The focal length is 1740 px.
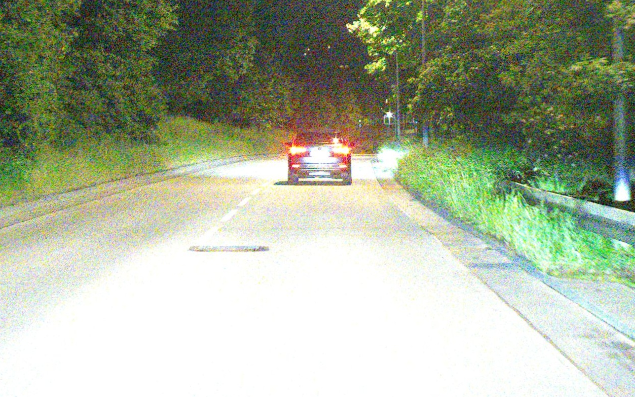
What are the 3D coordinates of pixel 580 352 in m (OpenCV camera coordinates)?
(1.78, 1.03, 11.78)

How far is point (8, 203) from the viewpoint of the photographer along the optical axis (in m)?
29.4

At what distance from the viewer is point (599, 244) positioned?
17282 mm

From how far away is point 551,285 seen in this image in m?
16.4

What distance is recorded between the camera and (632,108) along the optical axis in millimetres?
17198

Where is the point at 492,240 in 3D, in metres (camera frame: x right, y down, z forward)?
(2.27, 0.54, 22.51)

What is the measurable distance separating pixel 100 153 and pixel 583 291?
29.2m

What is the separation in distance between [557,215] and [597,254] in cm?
296

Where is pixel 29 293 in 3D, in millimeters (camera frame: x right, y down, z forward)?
(-2561, 839, 15478)

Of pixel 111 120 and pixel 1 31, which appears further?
pixel 111 120

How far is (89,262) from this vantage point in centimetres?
1885

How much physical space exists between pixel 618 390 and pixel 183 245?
12087mm

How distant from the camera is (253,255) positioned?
19.9 meters

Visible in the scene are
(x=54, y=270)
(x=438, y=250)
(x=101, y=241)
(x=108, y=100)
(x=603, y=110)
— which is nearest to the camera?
(x=54, y=270)

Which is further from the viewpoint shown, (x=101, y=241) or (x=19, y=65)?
(x=19, y=65)

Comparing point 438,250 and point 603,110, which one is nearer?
point 603,110

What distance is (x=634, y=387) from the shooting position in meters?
10.3

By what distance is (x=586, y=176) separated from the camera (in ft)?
73.0

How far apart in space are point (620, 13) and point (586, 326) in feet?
17.3

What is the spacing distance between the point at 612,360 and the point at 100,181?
29880mm

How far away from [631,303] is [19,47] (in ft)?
61.3

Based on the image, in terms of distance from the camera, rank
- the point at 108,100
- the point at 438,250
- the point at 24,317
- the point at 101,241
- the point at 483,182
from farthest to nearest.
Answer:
the point at 108,100 > the point at 483,182 > the point at 101,241 > the point at 438,250 > the point at 24,317

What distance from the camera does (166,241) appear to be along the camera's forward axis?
74.1ft
